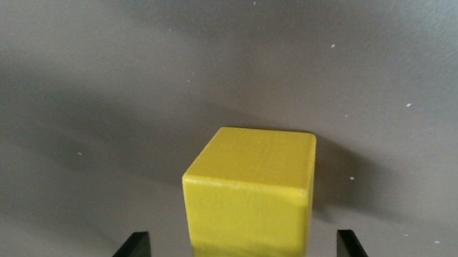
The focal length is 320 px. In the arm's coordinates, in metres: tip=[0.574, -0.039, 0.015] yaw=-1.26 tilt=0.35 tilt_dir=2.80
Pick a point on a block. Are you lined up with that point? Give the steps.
Block: pixel (247, 186)
Where the gripper would land: (244, 237)
Error right in the image ≈ 0.010 m
Error up in the image ≈ 0.047 m
Image right, in the arm's axes = (cos(yaw), sin(yaw)) = (cos(-1.26), sin(-1.26)) = (0.306, -0.952)
Image up, in the arm's axes = (-sin(yaw), cos(yaw)) = (0.952, 0.306)
Move = error right * image right + error up * image up = 0.010 * (0.306, -0.952) + 0.047 * (0.952, 0.306) = (0.048, 0.005) m
New position = tip + move = (0.574, -0.039) + (0.048, 0.005) = (0.622, -0.034) m
Length of the move = sqrt(0.048^2 + 0.005^2) = 0.048 m
Lined up (within 0.02 m)? 0.048 >= 0.02, so no
